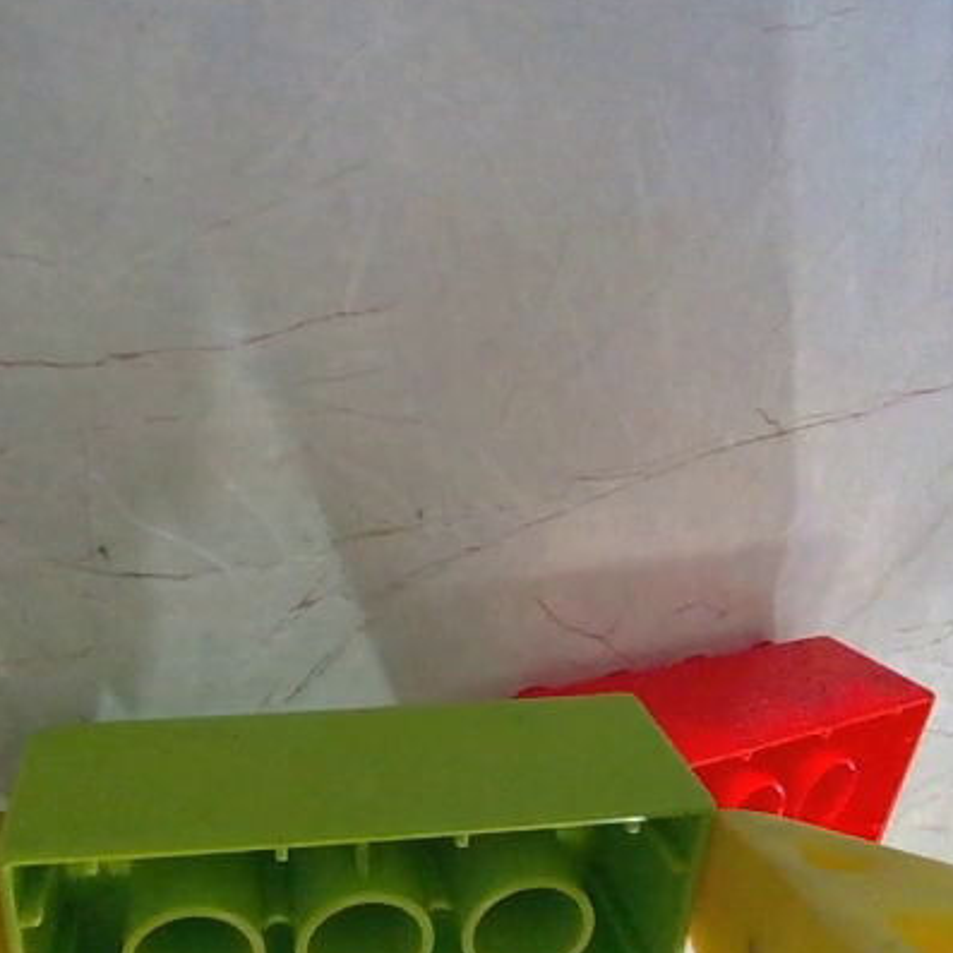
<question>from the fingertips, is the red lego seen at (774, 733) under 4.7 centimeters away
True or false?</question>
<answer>False.</answer>
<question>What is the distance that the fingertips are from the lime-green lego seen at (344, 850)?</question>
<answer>The lime-green lego seen at (344, 850) is 0.4 inches away.</answer>
